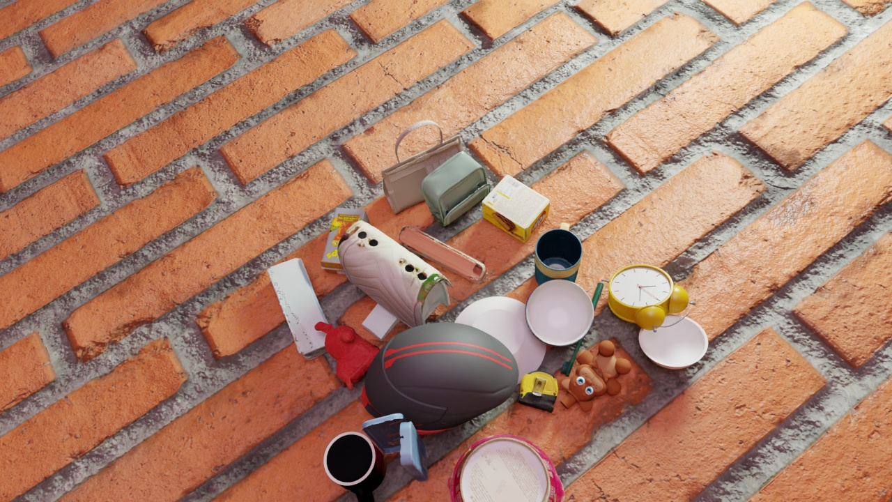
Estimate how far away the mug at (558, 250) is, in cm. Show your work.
Edges: (562, 223), (562, 279)
True span ≈ 10.3 cm
Span in the image = 279 − 223 = 56 px
Focal length ≈ 640 px
Depth = focal length × true span / span in the image = 640 × 10.3 / 56 = 117.7 cm
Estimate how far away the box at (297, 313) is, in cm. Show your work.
Edges: (283, 262), (319, 355)
True span ≈ 18.8 cm
Span in the image = √((319 − 283)² + (355 − 262)²) = 100 px
Depth = focal length × true span / span in the image = 640 × 18.8 / 100 = 120.3 cm
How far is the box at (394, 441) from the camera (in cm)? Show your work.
Edges: (371, 419), (426, 480)
True span ≈ 12.6 cm
Span in the image = √((426 − 371)² + (480 − 419)²) = 82 px
Depth = focal length × true span / span in the image = 640 × 12.6 / 82 = 98.3 cm
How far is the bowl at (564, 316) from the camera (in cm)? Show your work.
Edges: (525, 313), (594, 313)
True span ≈ 12.2 cm
Span in the image = 594 − 525 = 69 px
Depth = focal length × true span / span in the image = 640 × 12.2 / 69 = 113.2 cm
